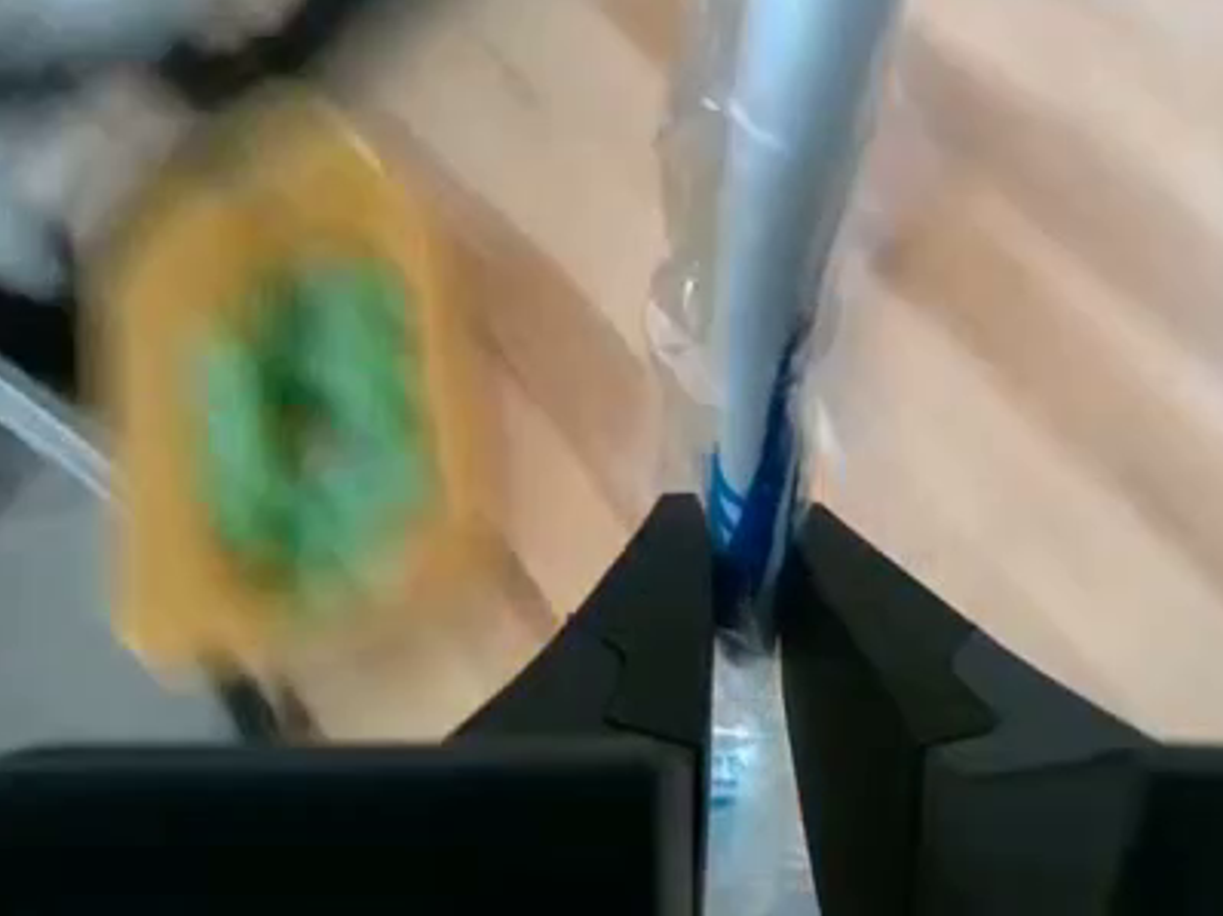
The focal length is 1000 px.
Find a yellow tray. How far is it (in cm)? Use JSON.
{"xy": [277, 197], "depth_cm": 43.5}
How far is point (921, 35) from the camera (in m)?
0.38
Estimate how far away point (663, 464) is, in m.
0.38
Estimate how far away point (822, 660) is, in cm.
7.9
